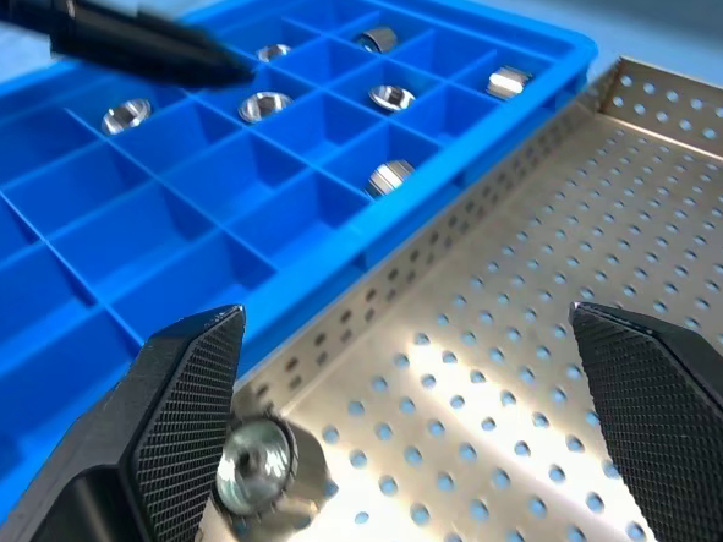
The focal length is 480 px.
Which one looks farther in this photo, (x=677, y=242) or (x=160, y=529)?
(x=677, y=242)

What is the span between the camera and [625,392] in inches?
3.31

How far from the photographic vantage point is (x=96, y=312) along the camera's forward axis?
0.19m

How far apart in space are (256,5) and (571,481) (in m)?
0.36

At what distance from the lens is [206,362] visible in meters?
0.08

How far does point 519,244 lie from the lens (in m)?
0.27

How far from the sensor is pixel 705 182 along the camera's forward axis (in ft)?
1.00

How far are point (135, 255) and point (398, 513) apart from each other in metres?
0.18

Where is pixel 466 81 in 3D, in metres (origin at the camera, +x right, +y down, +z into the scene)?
(0.069, -0.124, 0.315)

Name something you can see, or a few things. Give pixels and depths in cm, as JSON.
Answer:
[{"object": "roller", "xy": [259, 464], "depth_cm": 16.5}]

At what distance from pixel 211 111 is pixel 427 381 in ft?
0.65

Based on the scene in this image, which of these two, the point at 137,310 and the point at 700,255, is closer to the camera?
the point at 137,310

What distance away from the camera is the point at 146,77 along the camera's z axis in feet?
0.66

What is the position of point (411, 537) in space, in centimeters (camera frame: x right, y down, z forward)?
(1.8, 9.8, 17.7)

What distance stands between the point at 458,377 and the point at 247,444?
0.320 feet

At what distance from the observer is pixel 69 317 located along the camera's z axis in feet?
0.76

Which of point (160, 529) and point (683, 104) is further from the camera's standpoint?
point (683, 104)

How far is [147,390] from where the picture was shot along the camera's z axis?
0.07m
